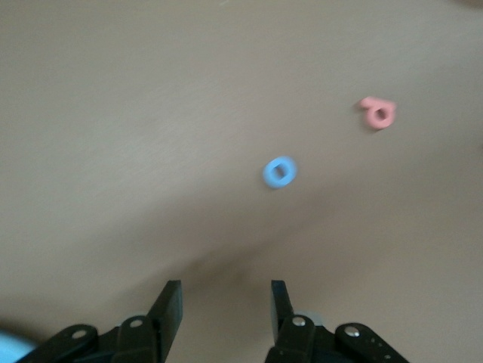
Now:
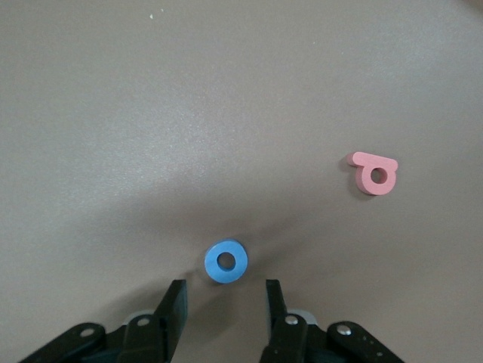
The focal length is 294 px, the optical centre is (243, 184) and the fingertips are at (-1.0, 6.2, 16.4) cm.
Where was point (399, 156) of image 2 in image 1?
[397, 98]
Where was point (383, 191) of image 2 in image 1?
[386, 125]
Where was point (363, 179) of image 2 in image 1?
[370, 118]
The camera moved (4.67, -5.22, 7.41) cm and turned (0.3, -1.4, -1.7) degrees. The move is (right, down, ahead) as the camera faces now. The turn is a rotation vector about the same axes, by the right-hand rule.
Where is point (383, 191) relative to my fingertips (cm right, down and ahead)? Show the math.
Match in image 1: (386, 125)
Lens distortion: small
Corrected for the turn = (386, 125) rotated by (-0.3, 1.4, 1.7) degrees = (397, 130)
Shift in y = 130 - 191 = -61 px
Pixels from centre = 130 - 184 = -54 px
Depth = (focal length · move down - pixels from centre · move ahead) / shift = (294 · (-5.22) - (-54) · 7.41) / (-61) = (-1534.68 - (-400.14)) / (-61) = -1134.54 / (-61) = 18.6 cm
Right of the camera = (x - centre x) · depth / focal length = (383 - 243) · 18.6 / 294 = 8.9 cm
Down from the camera = (y - centre y) · depth / focal length = (191 - 184) · 18.6 / 294 = 0.4 cm
Offset = (right, down, depth) - fingertips = (8.9, 0.4, 18.6) - (-1.0, 6.2, 16.4) = (9.9, -5.8, 2.2) cm
Between the fingers? no
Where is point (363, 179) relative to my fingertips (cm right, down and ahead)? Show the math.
Match in image 1: (370, 118)
Lens distortion: small
Corrected for the turn = (370, 118) rotated by (-0.3, 1.4, 1.7) degrees = (380, 123)
Shift in y = 123 - 179 = -56 px
Pixels from centre = 123 - 184 = -61 px
Depth = (focal length · move down - pixels from centre · move ahead) / shift = (294 · (-5.22) - (-61) · 7.41) / (-56) = (-1534.68 - (-452.01)) / (-56) = -1082.67 / (-56) = 19.3 cm
Right of the camera = (x - centre x) · depth / focal length = (363 - 243) · 19.3 / 294 = 7.9 cm
Down from the camera = (y - centre y) · depth / focal length = (179 - 184) · 19.3 / 294 = -0.3 cm
Offset = (right, down, depth) - fingertips = (7.9, -0.3, 19.3) - (-1.0, 6.2, 16.4) = (8.9, -6.5, 2.9) cm
Between the fingers? no
